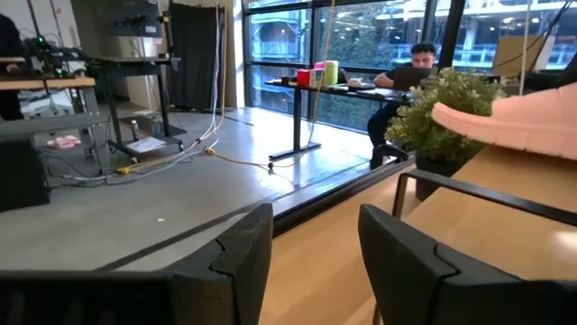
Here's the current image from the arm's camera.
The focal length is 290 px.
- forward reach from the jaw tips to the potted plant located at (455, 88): 34.8 centimetres
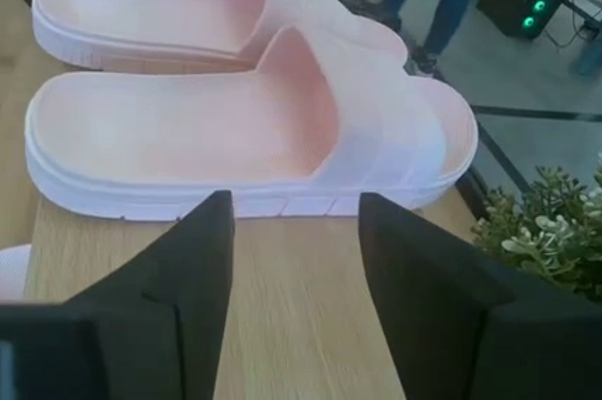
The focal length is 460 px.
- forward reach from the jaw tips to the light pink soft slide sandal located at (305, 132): 11.7 centimetres
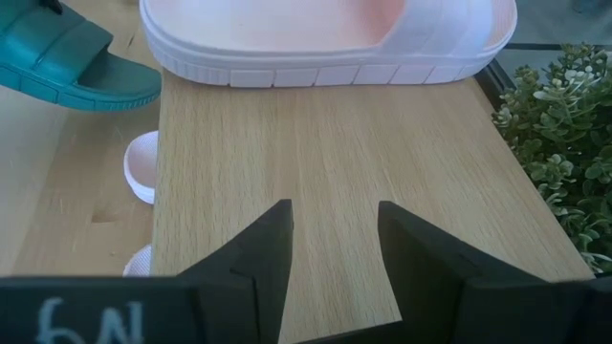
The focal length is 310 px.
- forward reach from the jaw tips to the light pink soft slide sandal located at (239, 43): 8.0 centimetres
